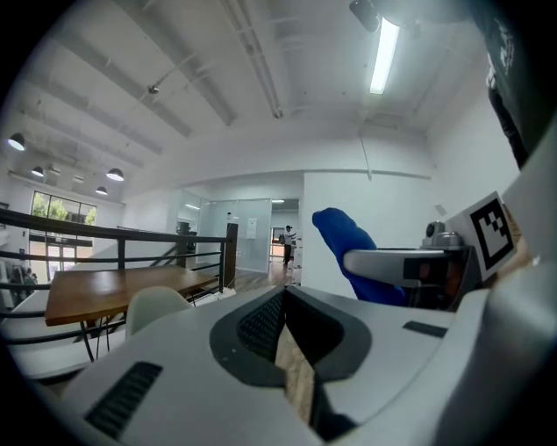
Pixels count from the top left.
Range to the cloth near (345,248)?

It's about 0.13 m away.

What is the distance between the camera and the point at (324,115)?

Maybe 1.99 m.

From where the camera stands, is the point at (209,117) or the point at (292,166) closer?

The closer one is the point at (292,166).

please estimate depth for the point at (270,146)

It's roughly 2.17 m from the lens.

